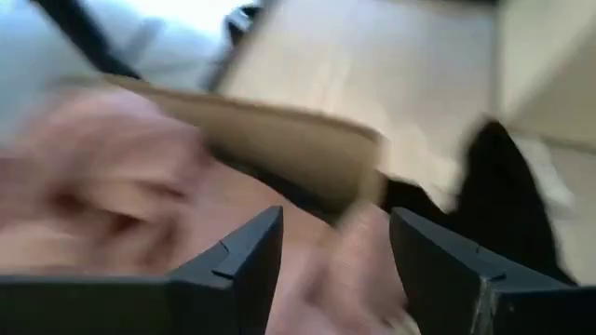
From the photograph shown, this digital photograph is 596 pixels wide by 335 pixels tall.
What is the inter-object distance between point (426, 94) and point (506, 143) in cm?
13.9

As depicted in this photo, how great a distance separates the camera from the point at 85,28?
121.9 cm

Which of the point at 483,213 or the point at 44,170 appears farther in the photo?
the point at 483,213

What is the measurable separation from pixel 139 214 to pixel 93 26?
144.3cm

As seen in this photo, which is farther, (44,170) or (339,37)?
(339,37)

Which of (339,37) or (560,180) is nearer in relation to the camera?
(560,180)

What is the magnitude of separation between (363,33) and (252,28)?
0.218m

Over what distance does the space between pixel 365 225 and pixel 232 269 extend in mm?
154

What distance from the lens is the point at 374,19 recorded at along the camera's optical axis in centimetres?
58.0

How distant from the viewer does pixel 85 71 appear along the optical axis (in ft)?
6.150

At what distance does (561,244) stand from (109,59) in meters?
1.665

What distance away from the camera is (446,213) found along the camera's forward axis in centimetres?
39.0

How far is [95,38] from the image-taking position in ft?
4.179

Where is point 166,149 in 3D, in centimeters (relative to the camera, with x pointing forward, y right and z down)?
(21.8, -9.7, -1.6)

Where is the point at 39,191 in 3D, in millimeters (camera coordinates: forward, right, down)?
(208, -182, 14)

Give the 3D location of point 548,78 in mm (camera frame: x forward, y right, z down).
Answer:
(372, 310, -115)

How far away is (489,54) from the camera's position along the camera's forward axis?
516 mm

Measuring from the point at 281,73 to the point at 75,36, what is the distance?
1184mm

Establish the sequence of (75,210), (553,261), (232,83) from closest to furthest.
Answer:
(75,210) → (553,261) → (232,83)

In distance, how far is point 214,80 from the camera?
1.764 feet

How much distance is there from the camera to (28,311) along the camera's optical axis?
3.6 cm

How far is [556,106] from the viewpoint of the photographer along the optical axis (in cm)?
36.7

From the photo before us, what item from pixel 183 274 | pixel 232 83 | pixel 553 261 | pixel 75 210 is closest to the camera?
pixel 183 274
